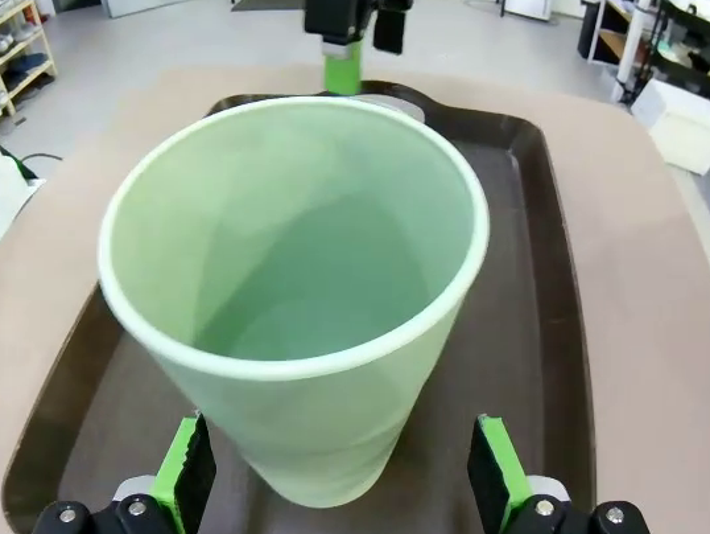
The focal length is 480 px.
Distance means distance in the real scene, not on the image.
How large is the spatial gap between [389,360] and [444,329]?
16 mm

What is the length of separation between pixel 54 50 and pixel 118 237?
394.0 centimetres

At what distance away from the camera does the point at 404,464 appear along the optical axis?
219 mm

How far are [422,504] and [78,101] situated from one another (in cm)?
280.2

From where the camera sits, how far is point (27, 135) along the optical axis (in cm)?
207.7

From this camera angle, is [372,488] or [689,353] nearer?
[372,488]

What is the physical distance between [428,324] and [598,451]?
0.20 m

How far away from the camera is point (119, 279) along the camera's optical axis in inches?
3.59

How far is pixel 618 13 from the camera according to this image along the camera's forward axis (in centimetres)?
221.8

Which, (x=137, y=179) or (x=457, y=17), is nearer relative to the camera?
(x=137, y=179)

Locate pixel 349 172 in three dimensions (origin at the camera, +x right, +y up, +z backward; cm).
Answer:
(-0.2, 2.9, -14.3)

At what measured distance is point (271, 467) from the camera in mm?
135

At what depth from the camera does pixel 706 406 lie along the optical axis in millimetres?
238

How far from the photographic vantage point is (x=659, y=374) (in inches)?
10.03

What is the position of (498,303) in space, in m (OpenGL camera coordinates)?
(0.088, -0.022, -0.284)

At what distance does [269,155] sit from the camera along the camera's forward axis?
0.14 m

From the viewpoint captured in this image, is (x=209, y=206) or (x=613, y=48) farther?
(x=613, y=48)

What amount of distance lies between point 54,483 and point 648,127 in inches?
90.35

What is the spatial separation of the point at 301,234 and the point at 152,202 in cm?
5.6

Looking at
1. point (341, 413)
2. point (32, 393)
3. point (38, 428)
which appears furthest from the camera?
point (32, 393)

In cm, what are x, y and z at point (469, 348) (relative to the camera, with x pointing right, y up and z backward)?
(6.5, -4.5, -26.2)

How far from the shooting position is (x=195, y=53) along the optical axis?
8.338ft

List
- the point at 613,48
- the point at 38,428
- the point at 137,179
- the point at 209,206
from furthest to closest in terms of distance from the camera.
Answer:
1. the point at 613,48
2. the point at 38,428
3. the point at 209,206
4. the point at 137,179
